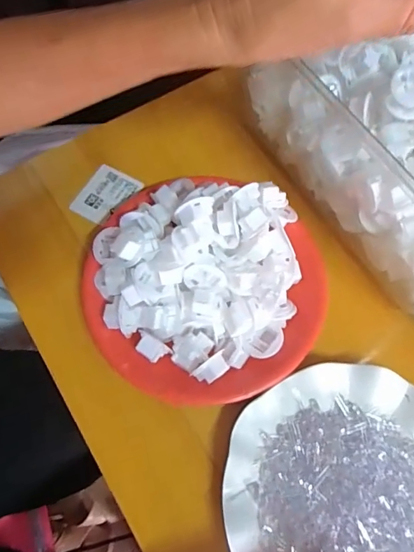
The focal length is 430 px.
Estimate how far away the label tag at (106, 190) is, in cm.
41.6
